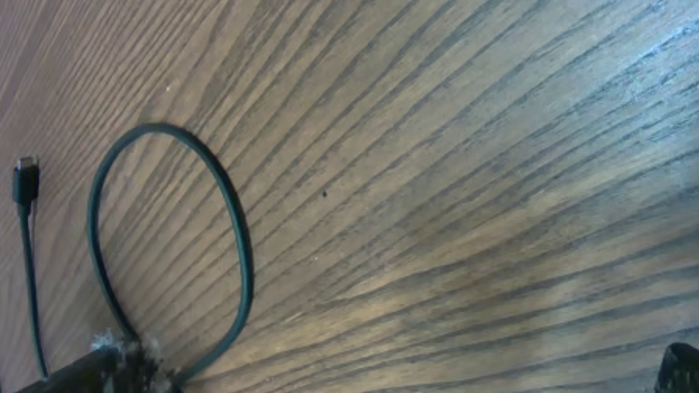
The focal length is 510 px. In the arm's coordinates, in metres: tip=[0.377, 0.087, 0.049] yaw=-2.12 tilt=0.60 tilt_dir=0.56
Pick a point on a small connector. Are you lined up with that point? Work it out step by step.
Small connector: pixel (28, 170)
Spot straight below the gripper: (522, 273)
Error right in the picture ≈ -0.314 m
Error up in the picture ≈ 0.002 m
Picture right, in the arm's axes = (cos(yaw), sin(yaw)) = (cos(-2.12), sin(-2.12)) = (-0.522, -0.853)
Picture up, in the arm's axes = (-sin(yaw), cos(yaw)) = (0.853, -0.522)
Move = error right × picture right + error up × picture up = -0.314 × (-0.522, -0.853) + 0.002 × (0.853, -0.522) = (0.166, 0.267) m
Target = tip + move = (0.377, 0.087) + (0.166, 0.267) = (0.543, 0.354) m
Distance to move = √(0.166² + 0.267²) = 0.314 m
Lined up (within 0.02 m)? 0.314 ≥ 0.02, so no
